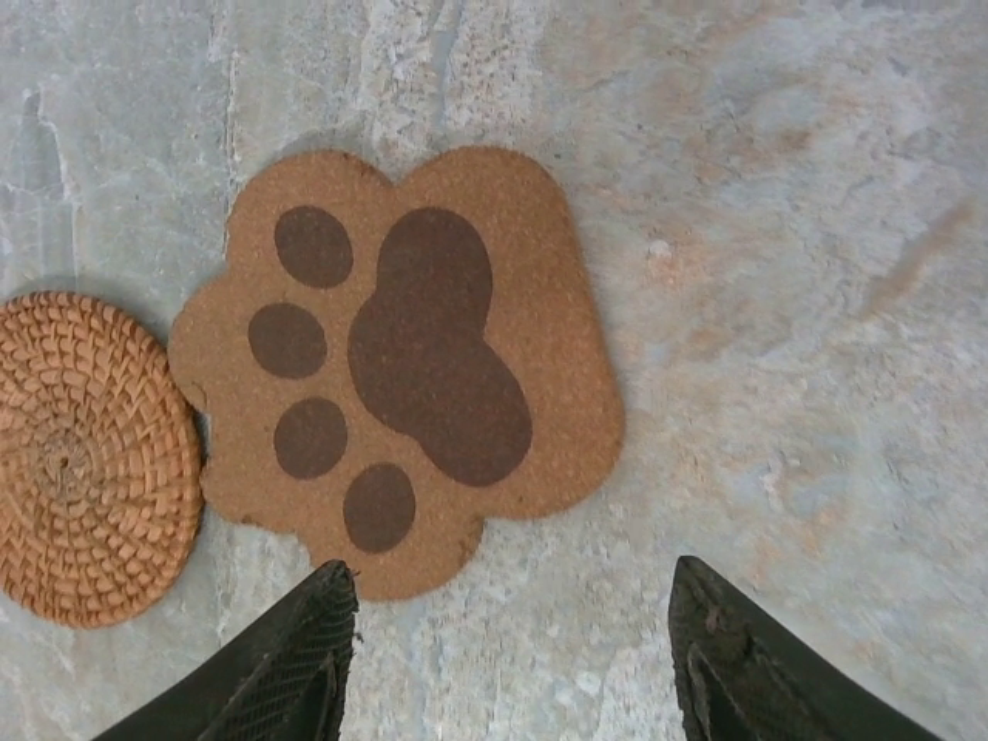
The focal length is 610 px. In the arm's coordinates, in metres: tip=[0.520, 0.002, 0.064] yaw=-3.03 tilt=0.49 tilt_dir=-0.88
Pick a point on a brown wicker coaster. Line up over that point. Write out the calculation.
Brown wicker coaster: pixel (101, 500)
Spot straight below the gripper: (571, 509)
Error right in the image ≈ -0.147 m
Error up in the image ≈ -0.009 m
Image right, in the arm's axes = (cos(yaw), sin(yaw)) = (cos(-3.03), sin(-3.03)) = (-0.994, -0.111)
Image up, in the arm's axes = (-sin(yaw), cos(yaw)) = (0.111, -0.994)
Move = error right · image right + error up · image up = -0.147 · (-0.994, -0.111) + (-0.009) · (0.111, -0.994) = (0.145, 0.025) m
Goal = tip + move = (0.520, 0.002) + (0.145, 0.025) = (0.665, 0.027) m
Length of the move = √(0.145² + 0.025²) = 0.147 m
Lined up to begin with (within 0.02 m)? 0.147 ≥ 0.02, so no
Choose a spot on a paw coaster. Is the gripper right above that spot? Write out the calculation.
Paw coaster: pixel (392, 362)
Spot straight below the gripper: (571, 509)
Error right in the image ≈ -0.044 m
Error up in the image ≈ 0.034 m
Image right, in the arm's axes = (cos(yaw), sin(yaw)) = (cos(-3.03), sin(-3.03)) = (-0.994, -0.111)
Image up, in the arm's axes = (-sin(yaw), cos(yaw)) = (0.111, -0.994)
Move = error right · image right + error up · image up = -0.044 · (-0.994, -0.111) + 0.034 · (0.111, -0.994) = (0.048, -0.029) m
Goal = tip + move = (0.520, 0.002) + (0.048, -0.029) = (0.568, -0.027) m
Length of the move = √(0.048² + (-0.029)²) = 0.056 m
Lined up (within 0.02 m)? 0.056 ≥ 0.02, so no
